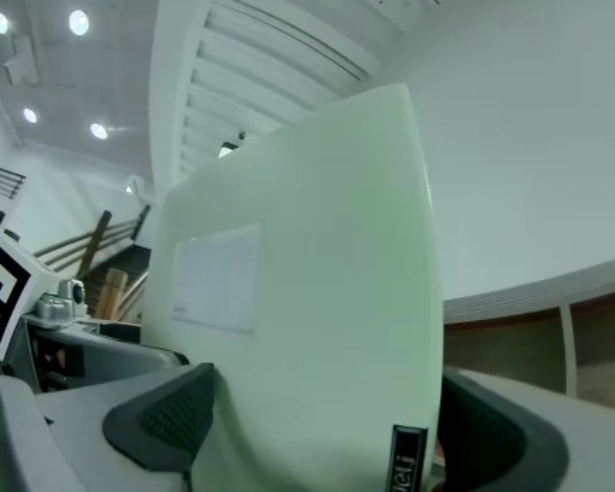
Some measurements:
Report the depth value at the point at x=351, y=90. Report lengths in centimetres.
144.9 cm
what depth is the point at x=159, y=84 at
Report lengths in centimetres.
127.0 cm
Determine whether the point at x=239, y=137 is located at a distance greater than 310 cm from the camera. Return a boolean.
False
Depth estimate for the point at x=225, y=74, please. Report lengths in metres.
1.438 m
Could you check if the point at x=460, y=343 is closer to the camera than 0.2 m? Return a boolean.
False
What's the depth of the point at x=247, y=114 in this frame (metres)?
1.751 m
